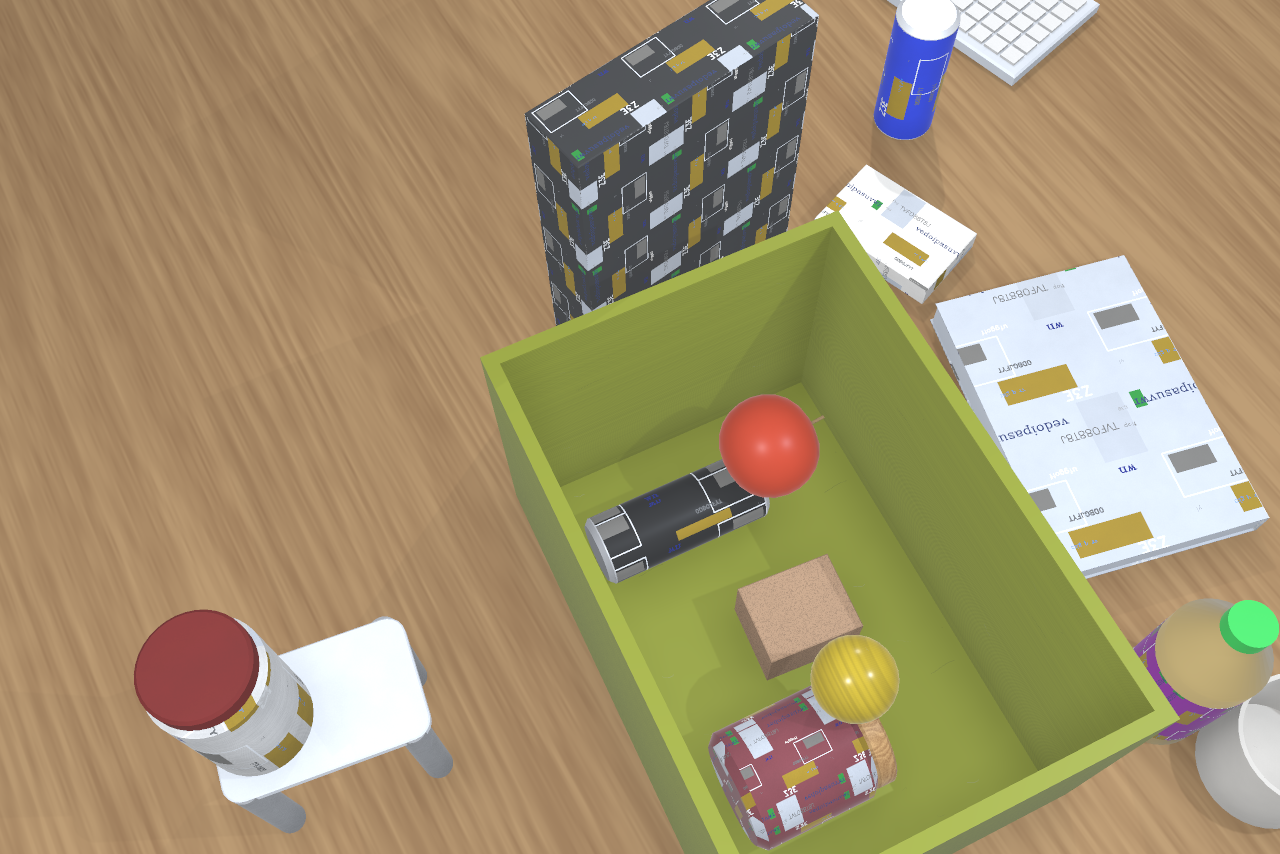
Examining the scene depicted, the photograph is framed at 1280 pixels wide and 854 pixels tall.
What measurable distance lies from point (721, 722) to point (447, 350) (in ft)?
1.26

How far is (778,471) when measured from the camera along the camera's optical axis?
0.88 m

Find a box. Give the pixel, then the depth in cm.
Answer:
(795, 615), 89.5 cm

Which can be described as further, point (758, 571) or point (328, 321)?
point (328, 321)

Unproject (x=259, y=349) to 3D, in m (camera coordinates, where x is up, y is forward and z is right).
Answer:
(0.065, 1.060, -0.321)

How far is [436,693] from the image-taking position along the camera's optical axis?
0.93 meters

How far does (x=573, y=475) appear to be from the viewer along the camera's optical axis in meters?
0.99

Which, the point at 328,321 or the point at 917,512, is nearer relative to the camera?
the point at 917,512

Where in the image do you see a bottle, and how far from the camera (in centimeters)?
[1209, 660], 78.2 centimeters

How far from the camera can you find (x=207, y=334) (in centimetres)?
106.8

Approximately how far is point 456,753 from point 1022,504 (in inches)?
17.16

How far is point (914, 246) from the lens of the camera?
3.508 feet

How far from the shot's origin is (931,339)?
1.05 m

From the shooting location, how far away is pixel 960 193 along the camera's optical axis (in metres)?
1.12

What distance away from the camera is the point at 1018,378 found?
1.01 m

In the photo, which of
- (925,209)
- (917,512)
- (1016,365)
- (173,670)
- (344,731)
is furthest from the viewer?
(925,209)

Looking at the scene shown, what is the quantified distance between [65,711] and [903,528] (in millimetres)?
635

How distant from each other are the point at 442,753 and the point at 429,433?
27.3cm

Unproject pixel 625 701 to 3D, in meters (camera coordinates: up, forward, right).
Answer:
(-0.179, 0.820, -0.009)
